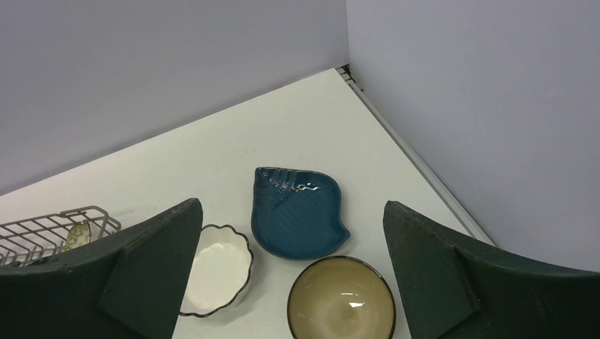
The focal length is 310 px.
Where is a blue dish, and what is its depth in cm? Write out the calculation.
Position in the image: (298, 229)
Endpoints: (252, 211), (340, 218)
Size in pixels = √((340 - 252)² + (218 - 211)²) = 88 px
Real size ≈ 14.8 cm
Distance = focal length × real size / size in pixels = 310 × 14.8 / 88 = 52.1 cm
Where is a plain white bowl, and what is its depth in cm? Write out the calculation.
Position in the image: (223, 259)
Endpoints: (209, 315), (233, 227)
Size in pixels = √((233 - 209)² + (315 - 227)²) = 91 px
Real size ≈ 13.3 cm
Distance = focal length × real size / size in pixels = 310 × 13.3 / 91 = 45.3 cm
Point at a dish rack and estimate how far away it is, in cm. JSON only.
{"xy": [32, 236], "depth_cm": 61.8}
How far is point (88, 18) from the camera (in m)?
0.534
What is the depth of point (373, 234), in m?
0.484
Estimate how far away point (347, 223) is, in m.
0.505
